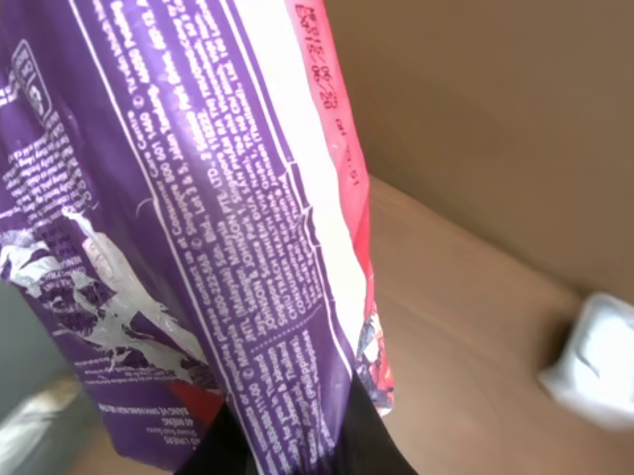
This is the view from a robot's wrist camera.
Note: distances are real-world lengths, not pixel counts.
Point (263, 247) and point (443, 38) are 51 cm apart.
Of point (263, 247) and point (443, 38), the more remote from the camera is point (443, 38).
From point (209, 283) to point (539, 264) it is 70 cm.
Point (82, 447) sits 44 cm from the camera.
